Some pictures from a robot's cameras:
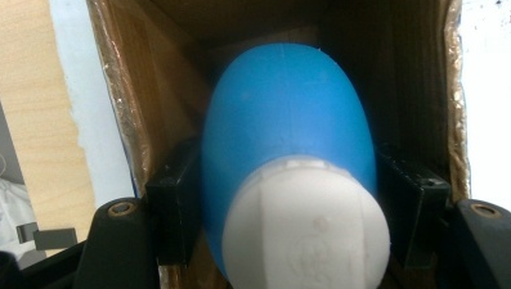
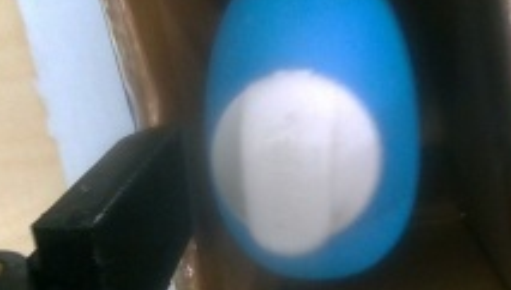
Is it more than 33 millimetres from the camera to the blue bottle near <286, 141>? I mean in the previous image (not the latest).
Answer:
Yes.
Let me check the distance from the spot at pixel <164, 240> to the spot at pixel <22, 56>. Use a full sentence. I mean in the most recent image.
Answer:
The distance of the spot at pixel <164, 240> from the spot at pixel <22, 56> is about 283 millimetres.
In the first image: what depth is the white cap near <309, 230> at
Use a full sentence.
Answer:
The range from the camera to the white cap near <309, 230> is 57 millimetres.
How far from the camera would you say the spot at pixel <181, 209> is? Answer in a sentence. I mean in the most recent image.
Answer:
The distance from the camera to the spot at pixel <181, 209> comes out to 104 millimetres.
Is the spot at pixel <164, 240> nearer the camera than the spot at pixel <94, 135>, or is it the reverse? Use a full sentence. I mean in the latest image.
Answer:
Comparing the spot at pixel <164, 240> with the spot at pixel <94, 135>, the nearer to the camera is the spot at pixel <164, 240>.
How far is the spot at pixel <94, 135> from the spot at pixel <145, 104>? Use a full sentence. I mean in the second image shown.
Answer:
A straight line from the spot at pixel <94, 135> to the spot at pixel <145, 104> would be 200 millimetres long.
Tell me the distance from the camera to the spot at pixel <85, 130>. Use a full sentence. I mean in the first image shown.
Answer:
The spot at pixel <85, 130> lies at roughly 260 millimetres from the camera.
